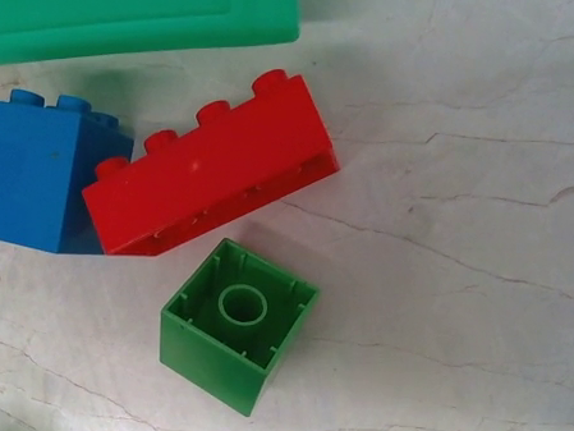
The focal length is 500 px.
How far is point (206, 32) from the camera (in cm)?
12.2
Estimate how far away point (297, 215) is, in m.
0.148
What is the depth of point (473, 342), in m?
0.136
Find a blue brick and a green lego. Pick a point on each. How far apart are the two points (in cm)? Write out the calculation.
Blue brick: pixel (41, 152), depth ≈ 13.5 cm
Green lego: pixel (237, 315), depth ≈ 14.1 cm
Gap across the image ≈ 6.9 cm
Depth gap = 14.1 − 13.5 = 0.6 cm
Distance = √(gap across the image² + depth gap²) = √(6.9² + 0.6²) = 6.9 cm
